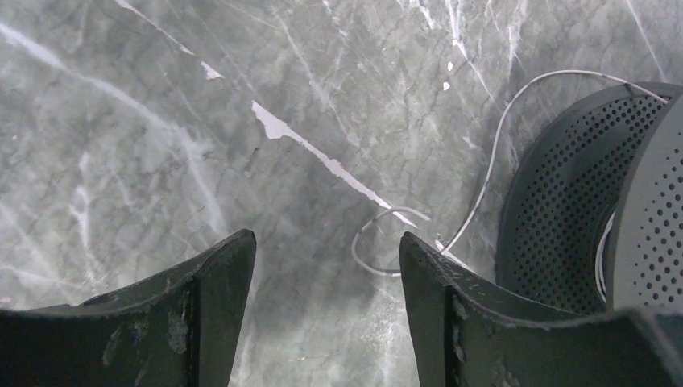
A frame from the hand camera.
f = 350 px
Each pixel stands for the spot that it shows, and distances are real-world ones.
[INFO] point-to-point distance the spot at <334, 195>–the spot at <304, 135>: 3.3 cm
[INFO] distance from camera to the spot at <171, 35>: 15.9 cm
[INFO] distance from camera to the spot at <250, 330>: 16.5 cm
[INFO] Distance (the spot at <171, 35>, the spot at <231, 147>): 5.8 cm
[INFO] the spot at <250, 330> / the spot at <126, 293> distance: 9.3 cm
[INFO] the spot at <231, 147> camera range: 16.4 cm
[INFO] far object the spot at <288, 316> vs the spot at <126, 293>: The spot at <288, 316>
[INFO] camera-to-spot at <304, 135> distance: 16.9 cm
